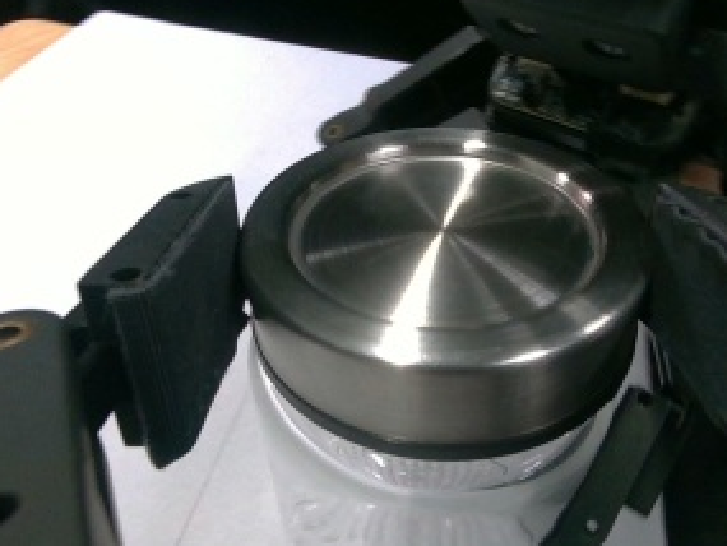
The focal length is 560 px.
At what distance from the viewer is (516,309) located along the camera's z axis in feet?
0.274

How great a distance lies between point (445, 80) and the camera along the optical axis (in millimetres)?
147

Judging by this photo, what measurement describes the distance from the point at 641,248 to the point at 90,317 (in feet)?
0.277

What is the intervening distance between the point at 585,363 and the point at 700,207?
0.031m

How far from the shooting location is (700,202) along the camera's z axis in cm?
8.5

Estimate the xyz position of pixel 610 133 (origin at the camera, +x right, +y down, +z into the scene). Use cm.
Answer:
(5.5, -3.1, 11.8)

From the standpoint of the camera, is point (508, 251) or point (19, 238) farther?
point (19, 238)

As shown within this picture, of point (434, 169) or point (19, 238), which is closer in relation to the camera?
point (434, 169)

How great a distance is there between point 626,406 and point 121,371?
9.1cm

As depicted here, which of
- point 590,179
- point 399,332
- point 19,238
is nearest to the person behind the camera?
point 399,332

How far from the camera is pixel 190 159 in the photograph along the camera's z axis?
0.401 meters

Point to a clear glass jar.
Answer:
[378, 498]

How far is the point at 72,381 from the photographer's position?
6.5cm

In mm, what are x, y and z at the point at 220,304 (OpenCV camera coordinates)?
(-23, 5, 94)

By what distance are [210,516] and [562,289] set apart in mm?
209

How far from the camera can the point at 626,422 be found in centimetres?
10.6

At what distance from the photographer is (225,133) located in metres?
0.421

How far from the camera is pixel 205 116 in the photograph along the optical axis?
436mm
